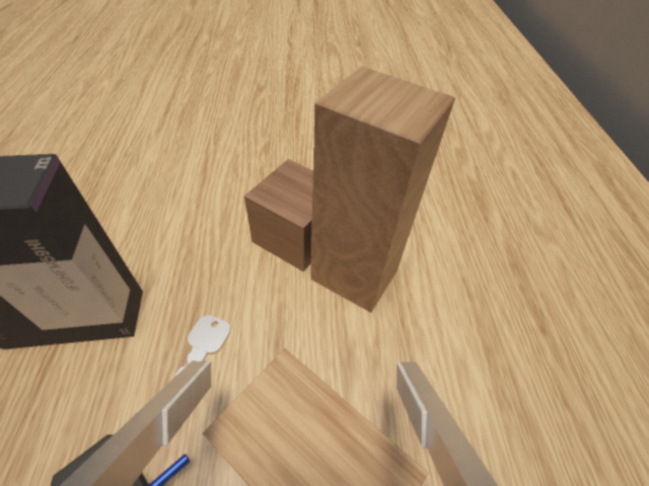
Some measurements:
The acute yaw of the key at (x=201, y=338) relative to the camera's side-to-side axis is 69 degrees.
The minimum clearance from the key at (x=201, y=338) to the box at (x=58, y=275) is 3 centimeters.
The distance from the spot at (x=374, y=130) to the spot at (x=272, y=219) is 10 centimeters.
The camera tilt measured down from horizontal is 51 degrees.
